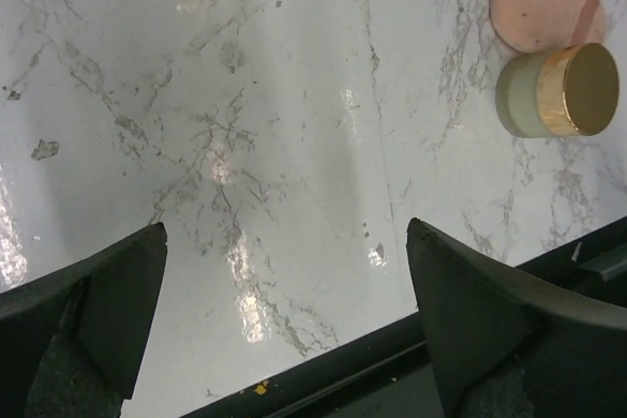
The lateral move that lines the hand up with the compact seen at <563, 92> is 16 cm right.
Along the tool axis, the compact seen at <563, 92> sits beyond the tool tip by 11 cm.
